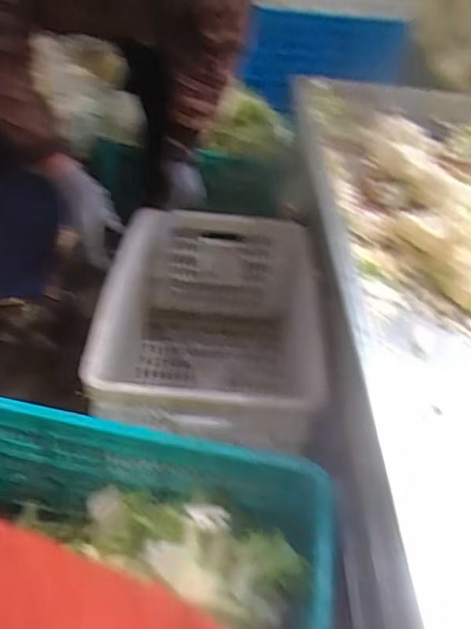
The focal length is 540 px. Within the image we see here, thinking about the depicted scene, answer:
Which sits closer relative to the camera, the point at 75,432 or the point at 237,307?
the point at 75,432

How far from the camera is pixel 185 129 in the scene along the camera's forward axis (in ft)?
3.65

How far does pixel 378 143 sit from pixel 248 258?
351 millimetres

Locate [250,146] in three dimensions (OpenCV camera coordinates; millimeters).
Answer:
(40, -446, 1447)

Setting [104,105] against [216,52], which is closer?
[216,52]

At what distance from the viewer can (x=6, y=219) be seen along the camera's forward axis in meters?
1.10

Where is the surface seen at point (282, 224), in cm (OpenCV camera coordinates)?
(9.9, -18.8, 113.9)

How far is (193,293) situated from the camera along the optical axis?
123.2cm

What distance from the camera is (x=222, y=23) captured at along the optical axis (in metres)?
0.89

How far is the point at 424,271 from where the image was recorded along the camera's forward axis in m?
0.83

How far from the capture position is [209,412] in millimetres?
790

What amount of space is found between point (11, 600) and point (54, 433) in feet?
1.85

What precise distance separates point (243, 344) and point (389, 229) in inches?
17.52

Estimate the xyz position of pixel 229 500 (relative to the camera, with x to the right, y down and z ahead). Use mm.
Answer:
(-8, 244, 718)

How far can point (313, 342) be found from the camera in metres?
1.11

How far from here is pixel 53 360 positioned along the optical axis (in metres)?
1.12

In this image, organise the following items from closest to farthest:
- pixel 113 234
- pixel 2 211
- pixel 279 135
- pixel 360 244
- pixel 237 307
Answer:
pixel 360 244 → pixel 113 234 → pixel 2 211 → pixel 237 307 → pixel 279 135

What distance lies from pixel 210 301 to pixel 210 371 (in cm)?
17.4

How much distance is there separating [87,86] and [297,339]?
33.65 inches

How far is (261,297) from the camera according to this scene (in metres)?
1.22

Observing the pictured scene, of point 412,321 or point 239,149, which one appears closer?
point 412,321

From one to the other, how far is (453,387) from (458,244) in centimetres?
23.2

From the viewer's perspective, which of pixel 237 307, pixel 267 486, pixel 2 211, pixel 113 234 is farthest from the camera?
pixel 237 307
